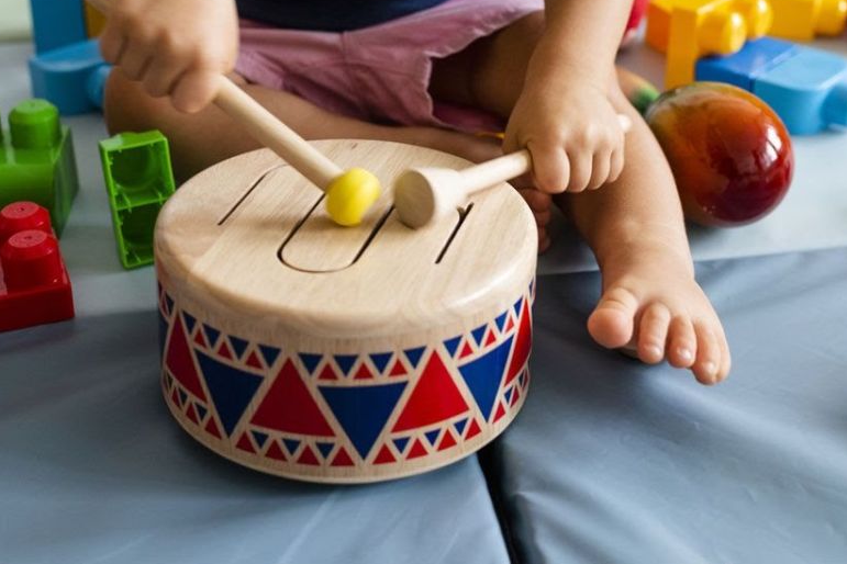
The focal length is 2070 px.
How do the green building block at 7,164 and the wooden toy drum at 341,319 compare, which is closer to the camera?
the wooden toy drum
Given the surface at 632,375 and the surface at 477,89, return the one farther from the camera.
the surface at 477,89
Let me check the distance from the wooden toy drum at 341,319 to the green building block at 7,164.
29 cm
